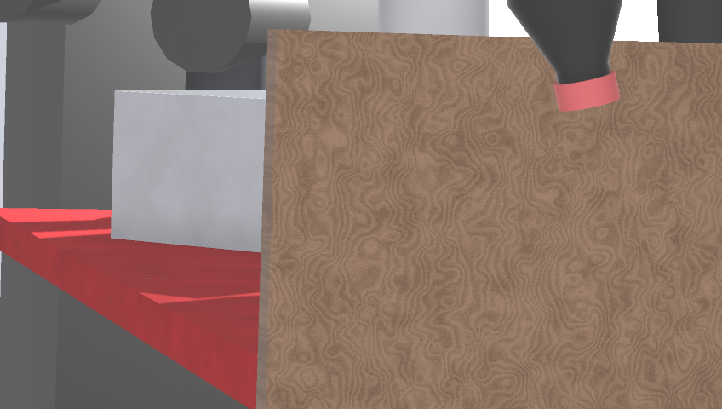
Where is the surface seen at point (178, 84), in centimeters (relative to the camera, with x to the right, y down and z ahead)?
(-26.9, -17.7, 398.3)

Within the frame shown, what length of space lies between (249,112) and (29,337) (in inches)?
85.29

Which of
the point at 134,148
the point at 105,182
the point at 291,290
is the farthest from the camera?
the point at 105,182

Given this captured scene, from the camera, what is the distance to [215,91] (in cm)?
229.3

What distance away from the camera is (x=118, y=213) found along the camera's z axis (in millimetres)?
2195

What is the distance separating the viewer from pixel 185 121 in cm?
215.2

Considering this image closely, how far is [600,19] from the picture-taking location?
1270mm

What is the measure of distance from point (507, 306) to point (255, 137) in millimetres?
725

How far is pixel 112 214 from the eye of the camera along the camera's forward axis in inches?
86.57

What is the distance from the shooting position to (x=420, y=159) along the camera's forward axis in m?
1.393

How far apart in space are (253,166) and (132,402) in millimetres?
1930

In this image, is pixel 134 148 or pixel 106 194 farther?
pixel 106 194

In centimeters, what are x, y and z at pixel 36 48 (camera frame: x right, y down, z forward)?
(-50.5, -24.1, 419.4)

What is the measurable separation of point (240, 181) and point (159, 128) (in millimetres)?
92

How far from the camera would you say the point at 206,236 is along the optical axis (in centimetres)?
214.3

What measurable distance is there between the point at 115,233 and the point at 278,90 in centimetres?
84.6

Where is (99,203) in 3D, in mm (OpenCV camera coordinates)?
(-384, -2, 3964)

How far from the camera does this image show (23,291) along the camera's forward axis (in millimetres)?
4284

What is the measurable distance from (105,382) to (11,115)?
0.640 metres

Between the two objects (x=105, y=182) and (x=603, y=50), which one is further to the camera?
(x=105, y=182)

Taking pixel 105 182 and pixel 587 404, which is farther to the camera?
pixel 105 182

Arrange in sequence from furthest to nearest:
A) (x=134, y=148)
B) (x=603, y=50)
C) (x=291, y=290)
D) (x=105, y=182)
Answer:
(x=105, y=182) → (x=134, y=148) → (x=291, y=290) → (x=603, y=50)

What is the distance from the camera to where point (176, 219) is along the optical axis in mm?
2160
